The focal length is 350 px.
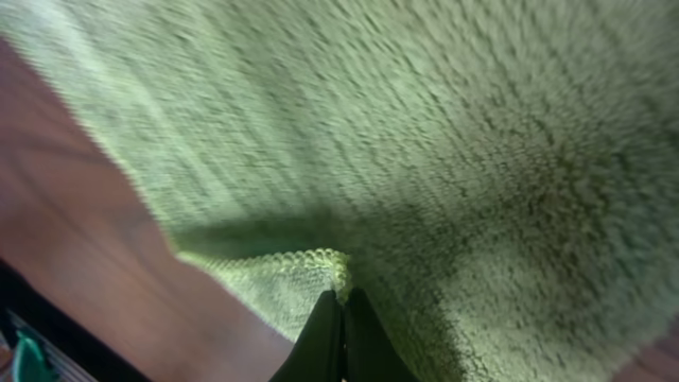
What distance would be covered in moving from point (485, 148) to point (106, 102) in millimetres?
140

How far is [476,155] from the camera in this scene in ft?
0.270

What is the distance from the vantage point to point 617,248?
0.077 m

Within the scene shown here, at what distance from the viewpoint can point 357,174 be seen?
10.0cm

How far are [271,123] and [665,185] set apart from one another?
9.5 cm

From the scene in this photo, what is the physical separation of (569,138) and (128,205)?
17.8cm

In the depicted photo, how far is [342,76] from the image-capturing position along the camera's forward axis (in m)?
0.086

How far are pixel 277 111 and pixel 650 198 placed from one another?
0.091 m

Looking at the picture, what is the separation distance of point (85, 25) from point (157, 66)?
0.034 meters

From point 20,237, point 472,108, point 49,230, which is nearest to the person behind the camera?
point 472,108

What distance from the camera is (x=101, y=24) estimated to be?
0.382 feet

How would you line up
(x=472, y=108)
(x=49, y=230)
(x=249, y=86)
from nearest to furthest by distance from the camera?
(x=472, y=108)
(x=249, y=86)
(x=49, y=230)

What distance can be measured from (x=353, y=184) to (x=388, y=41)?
0.134ft

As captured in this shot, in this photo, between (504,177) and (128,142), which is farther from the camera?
(128,142)

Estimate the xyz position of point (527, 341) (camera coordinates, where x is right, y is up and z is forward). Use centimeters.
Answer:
(5.6, -4.4, 10.0)

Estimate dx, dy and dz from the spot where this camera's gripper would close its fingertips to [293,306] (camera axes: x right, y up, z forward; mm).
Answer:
(-16, -10, 37)

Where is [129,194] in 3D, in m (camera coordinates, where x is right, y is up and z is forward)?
(-0.097, -0.003, 0.161)

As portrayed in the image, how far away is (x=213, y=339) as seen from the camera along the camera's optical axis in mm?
188

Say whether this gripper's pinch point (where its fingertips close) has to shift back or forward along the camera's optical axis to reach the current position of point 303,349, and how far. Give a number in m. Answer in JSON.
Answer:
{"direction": "back", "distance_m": 0.030}

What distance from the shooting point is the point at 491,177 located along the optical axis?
84mm

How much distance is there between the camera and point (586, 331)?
0.090 m

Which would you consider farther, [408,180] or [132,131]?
[132,131]

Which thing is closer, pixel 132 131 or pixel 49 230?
pixel 132 131

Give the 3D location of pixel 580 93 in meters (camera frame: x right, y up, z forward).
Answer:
(0.049, 0.019, 0.068)

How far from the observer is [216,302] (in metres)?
0.169

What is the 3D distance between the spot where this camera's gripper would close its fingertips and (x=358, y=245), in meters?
0.024

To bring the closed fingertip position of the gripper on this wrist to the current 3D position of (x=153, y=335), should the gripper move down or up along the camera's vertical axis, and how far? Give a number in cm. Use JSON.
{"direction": "down", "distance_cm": 6.1}
